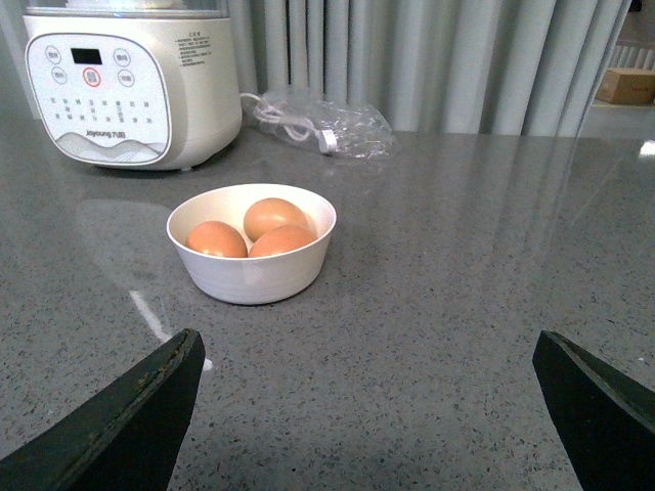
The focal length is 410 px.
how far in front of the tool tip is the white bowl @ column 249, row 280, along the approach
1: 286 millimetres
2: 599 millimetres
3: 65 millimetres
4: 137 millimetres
4
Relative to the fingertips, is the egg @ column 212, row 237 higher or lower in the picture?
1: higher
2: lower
1
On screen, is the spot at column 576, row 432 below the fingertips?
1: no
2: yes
2
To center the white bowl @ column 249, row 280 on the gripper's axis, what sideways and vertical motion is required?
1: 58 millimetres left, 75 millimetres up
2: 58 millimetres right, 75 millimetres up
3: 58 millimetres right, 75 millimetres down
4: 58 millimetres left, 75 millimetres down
4
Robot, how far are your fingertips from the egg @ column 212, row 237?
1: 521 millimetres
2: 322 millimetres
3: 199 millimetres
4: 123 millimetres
3
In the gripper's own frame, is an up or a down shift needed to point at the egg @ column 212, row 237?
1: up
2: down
2
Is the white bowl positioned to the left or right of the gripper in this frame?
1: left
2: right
1
